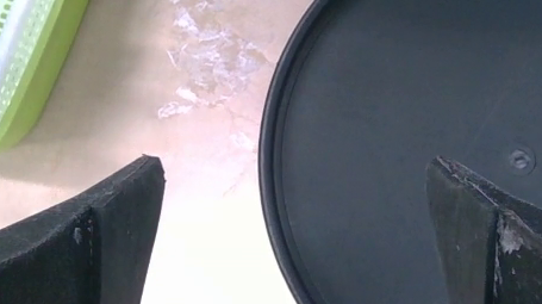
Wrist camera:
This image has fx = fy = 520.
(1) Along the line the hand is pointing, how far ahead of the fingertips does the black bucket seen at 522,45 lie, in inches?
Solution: Something like 3.6 in.
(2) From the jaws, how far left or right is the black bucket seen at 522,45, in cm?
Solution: Maybe 10.6 cm right.
